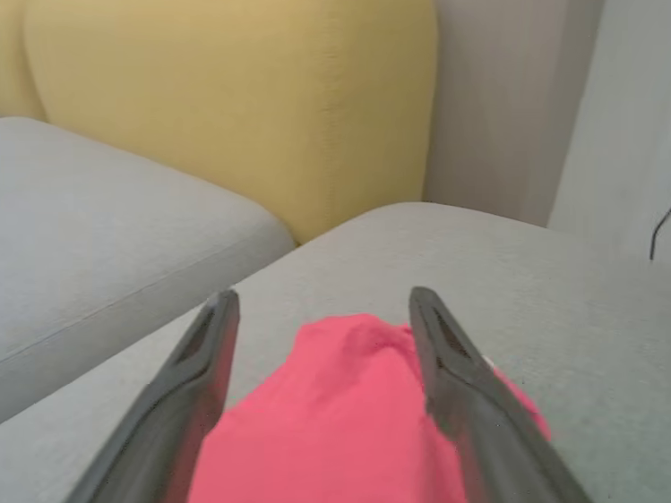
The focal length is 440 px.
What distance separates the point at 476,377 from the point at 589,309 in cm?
36.3

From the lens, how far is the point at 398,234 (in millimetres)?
513

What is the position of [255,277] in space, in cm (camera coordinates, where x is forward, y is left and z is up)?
(45.5, 8.4, -2.7)

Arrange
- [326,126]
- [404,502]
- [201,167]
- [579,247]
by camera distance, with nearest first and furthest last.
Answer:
[404,502] → [579,247] → [326,126] → [201,167]

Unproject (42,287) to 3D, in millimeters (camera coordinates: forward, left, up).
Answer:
(451, 313, -39)

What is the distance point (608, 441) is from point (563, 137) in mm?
745

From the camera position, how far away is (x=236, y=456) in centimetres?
19.5

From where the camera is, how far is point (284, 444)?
199 millimetres

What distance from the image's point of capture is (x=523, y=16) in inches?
26.90

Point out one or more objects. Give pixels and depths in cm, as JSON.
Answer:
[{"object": "garment", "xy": [331, 426], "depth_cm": 20.6}]

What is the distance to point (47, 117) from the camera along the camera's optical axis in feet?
4.094

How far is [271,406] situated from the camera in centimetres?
22.4

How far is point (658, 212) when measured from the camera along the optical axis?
87.8cm

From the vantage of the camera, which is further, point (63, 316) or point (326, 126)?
point (326, 126)

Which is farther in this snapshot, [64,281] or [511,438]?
[64,281]

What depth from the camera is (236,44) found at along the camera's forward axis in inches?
25.33

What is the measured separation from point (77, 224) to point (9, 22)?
1.061 m

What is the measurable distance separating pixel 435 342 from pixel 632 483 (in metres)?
0.239
